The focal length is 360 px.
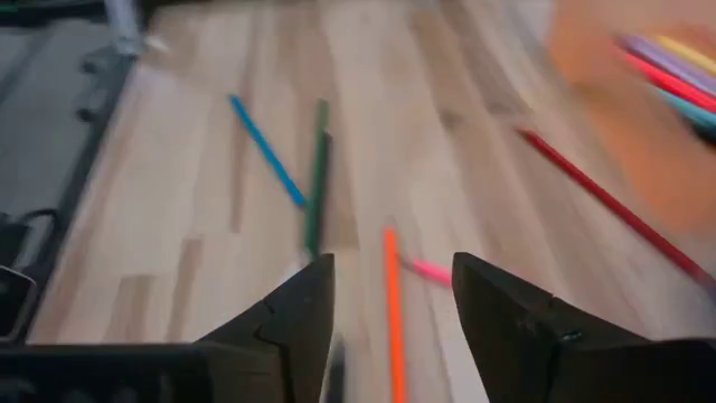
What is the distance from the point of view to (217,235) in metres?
0.281

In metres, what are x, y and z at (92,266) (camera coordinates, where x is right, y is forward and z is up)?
(-0.203, 0.273, -0.048)

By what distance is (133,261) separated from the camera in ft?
0.897

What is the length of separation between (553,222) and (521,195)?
0.099 ft

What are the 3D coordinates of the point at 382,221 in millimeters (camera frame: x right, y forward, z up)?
(17, 278, -13)

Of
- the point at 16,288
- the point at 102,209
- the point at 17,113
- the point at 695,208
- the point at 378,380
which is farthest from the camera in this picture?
the point at 17,113

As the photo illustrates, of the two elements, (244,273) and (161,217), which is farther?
(161,217)

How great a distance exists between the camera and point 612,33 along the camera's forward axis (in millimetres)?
389

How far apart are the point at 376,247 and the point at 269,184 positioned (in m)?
0.109

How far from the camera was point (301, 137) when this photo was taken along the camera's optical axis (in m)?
0.335

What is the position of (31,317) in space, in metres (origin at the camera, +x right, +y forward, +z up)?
(-0.226, 0.248, -0.078)

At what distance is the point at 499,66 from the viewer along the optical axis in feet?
1.224

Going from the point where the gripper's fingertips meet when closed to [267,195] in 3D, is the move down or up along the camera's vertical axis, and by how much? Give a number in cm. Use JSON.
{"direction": "up", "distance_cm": 2.5}

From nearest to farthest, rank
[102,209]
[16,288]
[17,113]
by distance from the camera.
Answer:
[16,288] < [102,209] < [17,113]

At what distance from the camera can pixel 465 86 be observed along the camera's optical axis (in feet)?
1.178

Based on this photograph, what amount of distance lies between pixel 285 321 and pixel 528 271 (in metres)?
0.225

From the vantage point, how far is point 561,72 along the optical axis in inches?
14.12

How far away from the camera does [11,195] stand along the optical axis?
31.9cm

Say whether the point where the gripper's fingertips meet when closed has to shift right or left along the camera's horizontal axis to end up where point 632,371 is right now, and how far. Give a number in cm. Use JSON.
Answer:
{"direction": "right", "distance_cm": 2.3}

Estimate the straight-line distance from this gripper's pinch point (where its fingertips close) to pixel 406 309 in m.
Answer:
0.141

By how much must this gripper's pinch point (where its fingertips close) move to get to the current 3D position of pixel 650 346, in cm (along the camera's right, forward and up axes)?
(2.4, -6.7, 0.2)

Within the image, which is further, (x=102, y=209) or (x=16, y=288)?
(x=102, y=209)

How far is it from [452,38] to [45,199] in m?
0.431

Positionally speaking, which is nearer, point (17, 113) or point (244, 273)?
point (244, 273)

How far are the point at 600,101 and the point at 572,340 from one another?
1.151 feet

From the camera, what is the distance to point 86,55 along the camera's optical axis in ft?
1.446

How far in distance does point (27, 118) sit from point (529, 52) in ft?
1.759
